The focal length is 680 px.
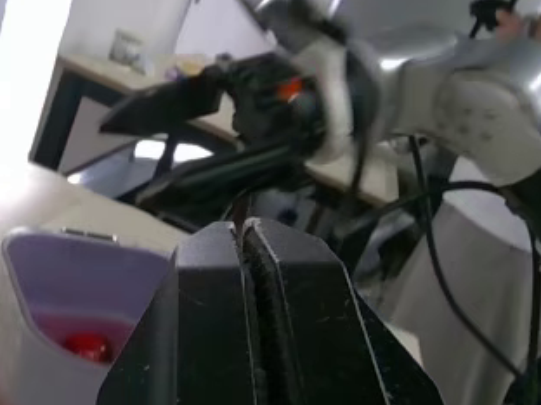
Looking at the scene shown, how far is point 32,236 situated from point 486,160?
27.8 cm

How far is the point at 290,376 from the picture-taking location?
0.06m

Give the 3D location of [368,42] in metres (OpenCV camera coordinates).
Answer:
(0.052, -0.087, 0.378)

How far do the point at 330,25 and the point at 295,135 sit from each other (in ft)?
0.21

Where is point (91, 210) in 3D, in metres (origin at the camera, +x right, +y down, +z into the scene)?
(-0.193, 0.008, 0.716)

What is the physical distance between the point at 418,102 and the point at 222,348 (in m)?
0.33

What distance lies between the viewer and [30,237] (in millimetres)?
435

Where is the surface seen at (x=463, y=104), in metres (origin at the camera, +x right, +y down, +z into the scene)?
(0.097, -0.050, 0.362)

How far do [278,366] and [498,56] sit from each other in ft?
1.08

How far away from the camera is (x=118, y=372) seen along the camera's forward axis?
6.7cm

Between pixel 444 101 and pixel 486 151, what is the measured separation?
0.03m

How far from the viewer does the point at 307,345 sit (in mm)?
66

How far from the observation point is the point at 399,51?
0.37 meters

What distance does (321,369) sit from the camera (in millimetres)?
64

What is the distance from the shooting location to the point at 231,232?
8.8 cm

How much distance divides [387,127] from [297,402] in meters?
0.34

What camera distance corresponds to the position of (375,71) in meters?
0.37

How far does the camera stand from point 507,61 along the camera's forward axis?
0.35 meters
